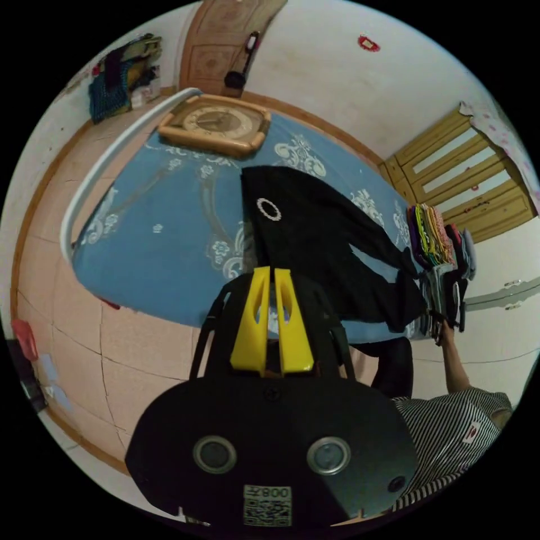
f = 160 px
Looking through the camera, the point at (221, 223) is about 405 millimetres away.
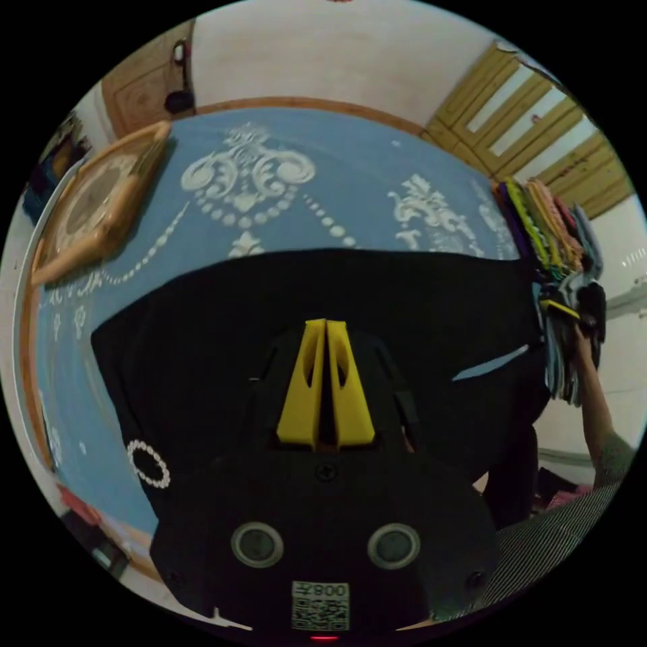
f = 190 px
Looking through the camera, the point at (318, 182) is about 276 millimetres away.
